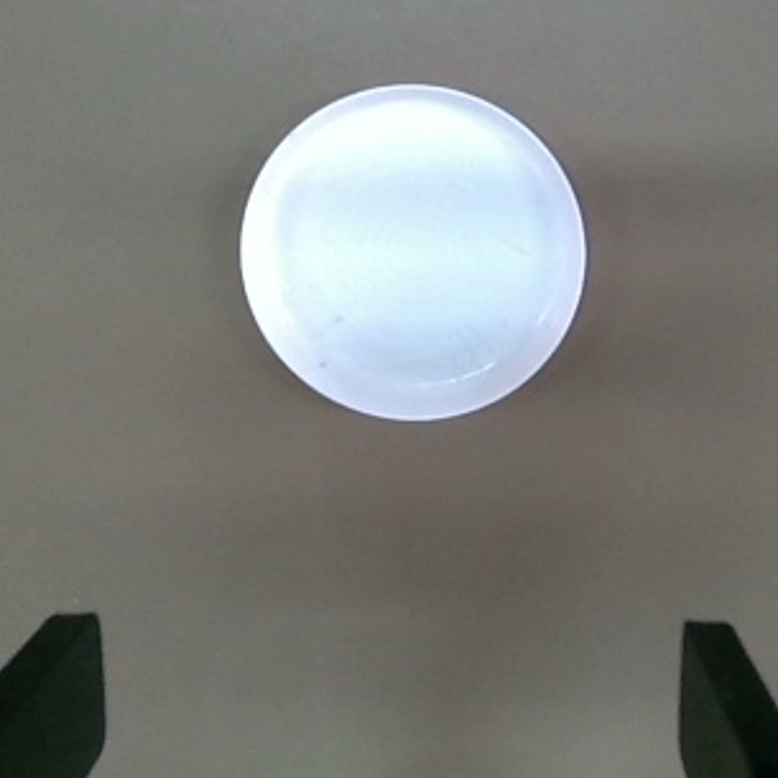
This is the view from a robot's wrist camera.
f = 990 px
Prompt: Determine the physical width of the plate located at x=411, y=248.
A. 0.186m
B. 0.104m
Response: A

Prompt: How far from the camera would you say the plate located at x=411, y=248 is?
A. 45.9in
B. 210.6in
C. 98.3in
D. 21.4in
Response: D

